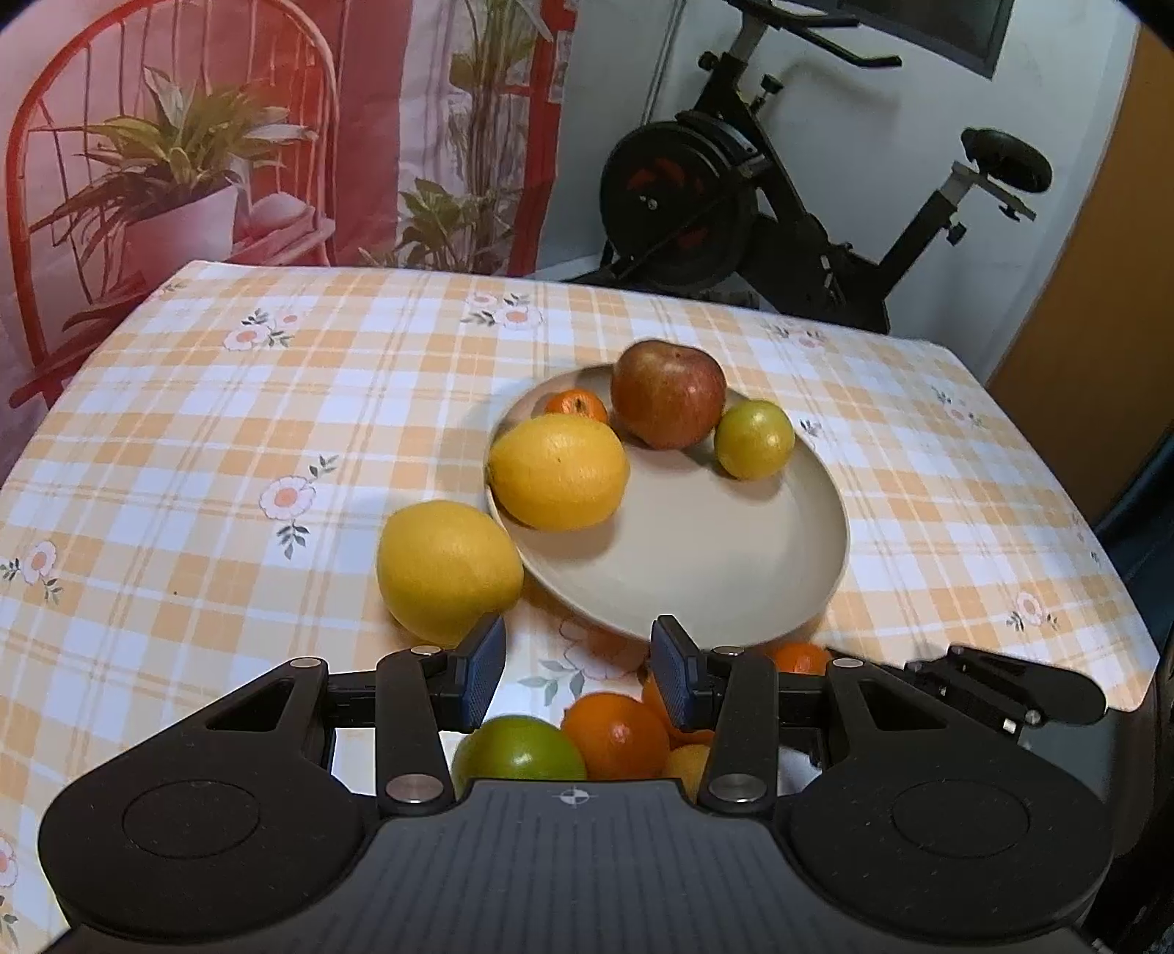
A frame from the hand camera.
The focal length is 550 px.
Would the red apple have to move rightward in the image to sit directly above or below the lemon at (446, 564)?

no

At a constant speed, which of the red apple or the lemon would the camera reach sooner if heading straight for it?

the lemon

If a fog effect that thickens with distance were added to this image, which of the red apple or the smooth orange at (621, 740) would look more washed out?

the red apple

Should I advise someone starting from the red apple to search to the right in the image for the lemon?

no

